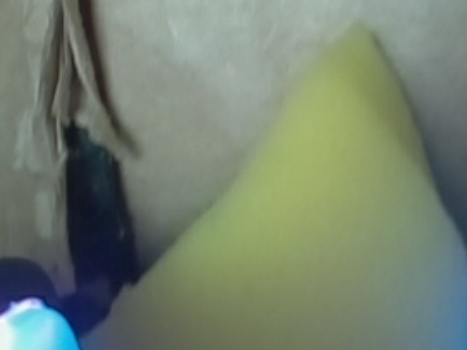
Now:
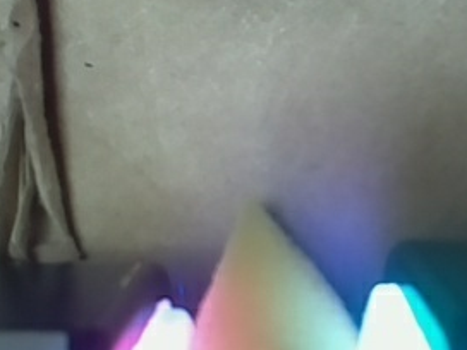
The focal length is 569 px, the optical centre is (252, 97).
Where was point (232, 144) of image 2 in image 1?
[223, 25]
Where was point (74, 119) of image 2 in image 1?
[106, 17]
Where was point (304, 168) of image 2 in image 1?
[277, 37]
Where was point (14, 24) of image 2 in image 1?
out of view
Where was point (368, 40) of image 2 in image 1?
out of view
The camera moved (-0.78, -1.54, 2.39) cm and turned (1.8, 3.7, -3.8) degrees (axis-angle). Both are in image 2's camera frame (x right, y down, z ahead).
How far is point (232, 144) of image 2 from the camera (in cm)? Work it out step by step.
In image 1: (223, 25)
Lens distortion: small
Without the rotation = (223, 25) rotated by (-1.8, -3.7, 3.8) degrees = (190, 40)
Shift in y = 40 - 144 = -104 px
Pixels from centre = 40 - 97 = -57 px
Depth = (focal length * move down - pixels from centre * move ahead) / shift = (569 * (-1.54) - (-57) * 2.39) / (-104) = (-876.26 - (-136.23)) / (-104) = -740.03 / (-104) = 7.1 cm
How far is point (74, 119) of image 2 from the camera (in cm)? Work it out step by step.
In image 1: (106, 17)
Lens distortion: small
Without the rotation = (106, 17) rotated by (-1.8, -3.7, 3.8) degrees = (72, 23)
Shift in y = 23 - 119 = -96 px
Pixels from centre = 23 - 97 = -74 px
Depth = (focal length * move down - pixels from centre * move ahead) / shift = (569 * (-1.54) - (-74) * 2.39) / (-96) = (-876.26 - (-176.86)) / (-96) = -699.4 / (-96) = 7.3 cm
